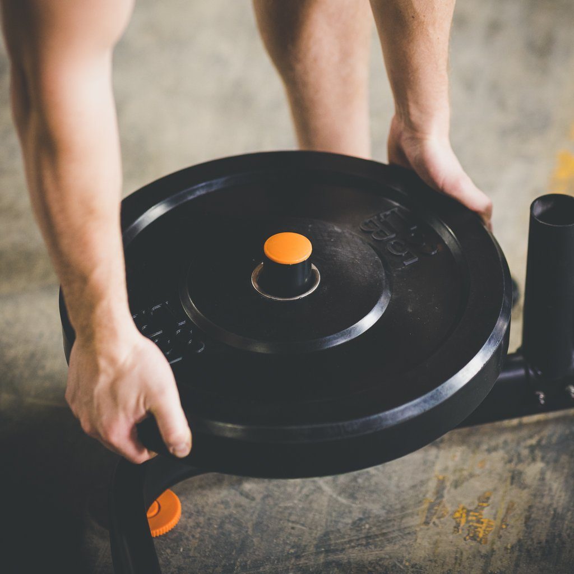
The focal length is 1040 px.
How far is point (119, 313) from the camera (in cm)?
89.7
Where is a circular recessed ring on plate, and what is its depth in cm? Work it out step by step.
Position in the image: (274, 297)
Endpoints: (251, 284), (318, 284)
Span in the image = 318 - 251 = 67 px
Real span ≈ 6.8 cm
Distance = focal length · real span / span in the image = 1040 · 6.8 / 67 = 105.6 cm
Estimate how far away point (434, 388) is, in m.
0.933
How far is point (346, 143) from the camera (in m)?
1.375
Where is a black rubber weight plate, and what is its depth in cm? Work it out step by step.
Position in the image: (334, 337)
Endpoints: (128, 255), (500, 361)
Span in the image = √((500 - 128)² + (361 - 255)²) = 387 px
Real span ≈ 38.2 cm
Distance = focal length · real span / span in the image = 1040 · 38.2 / 387 = 102.7 cm
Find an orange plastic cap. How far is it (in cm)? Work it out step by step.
Position in the image: (287, 248)
Endpoints: (263, 248), (311, 248)
Span in the image = 311 - 263 = 48 px
Real span ≈ 4.8 cm
Distance = focal length · real span / span in the image = 1040 · 4.8 / 48 = 104.0 cm
